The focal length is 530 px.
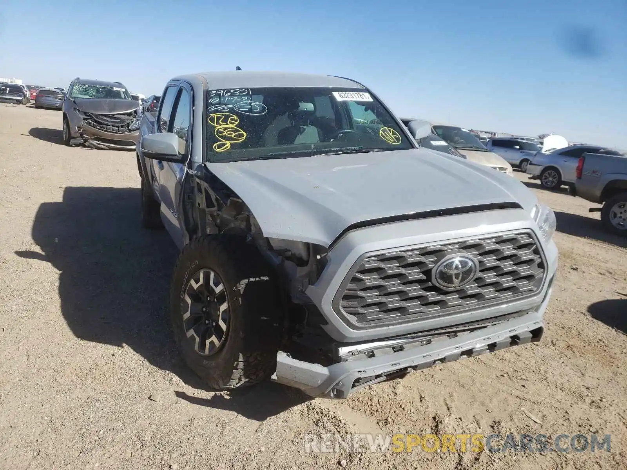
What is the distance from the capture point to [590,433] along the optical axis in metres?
3.04

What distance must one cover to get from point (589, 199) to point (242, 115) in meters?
8.13

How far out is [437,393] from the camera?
340 cm

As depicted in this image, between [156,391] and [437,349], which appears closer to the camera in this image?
[437,349]

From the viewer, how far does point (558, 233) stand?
8.73 metres

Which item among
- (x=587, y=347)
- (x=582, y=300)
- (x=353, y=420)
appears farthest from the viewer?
(x=582, y=300)

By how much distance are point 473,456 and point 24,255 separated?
460cm

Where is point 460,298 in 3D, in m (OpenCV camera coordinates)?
(0.77, 0.33, 2.78)

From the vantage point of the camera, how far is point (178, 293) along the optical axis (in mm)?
3516

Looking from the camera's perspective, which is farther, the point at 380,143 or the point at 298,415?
the point at 380,143

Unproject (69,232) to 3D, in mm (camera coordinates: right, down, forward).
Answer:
(-2966, -31, 6473)

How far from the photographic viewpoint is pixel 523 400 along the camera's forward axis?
3.38 meters

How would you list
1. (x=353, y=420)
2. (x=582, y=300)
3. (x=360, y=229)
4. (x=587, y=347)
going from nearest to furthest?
1. (x=360, y=229)
2. (x=353, y=420)
3. (x=587, y=347)
4. (x=582, y=300)

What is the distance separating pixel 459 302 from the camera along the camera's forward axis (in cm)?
278

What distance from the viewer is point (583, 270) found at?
253 inches

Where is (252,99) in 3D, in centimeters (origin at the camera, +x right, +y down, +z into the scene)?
(-49, -108, 423)

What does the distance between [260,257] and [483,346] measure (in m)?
1.31

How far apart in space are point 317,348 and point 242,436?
2.20 feet

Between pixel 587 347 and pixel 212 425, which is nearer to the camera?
pixel 212 425

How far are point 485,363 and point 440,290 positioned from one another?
56.9 inches

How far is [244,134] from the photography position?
398cm

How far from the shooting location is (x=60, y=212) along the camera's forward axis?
734cm

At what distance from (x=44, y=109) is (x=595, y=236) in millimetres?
37158
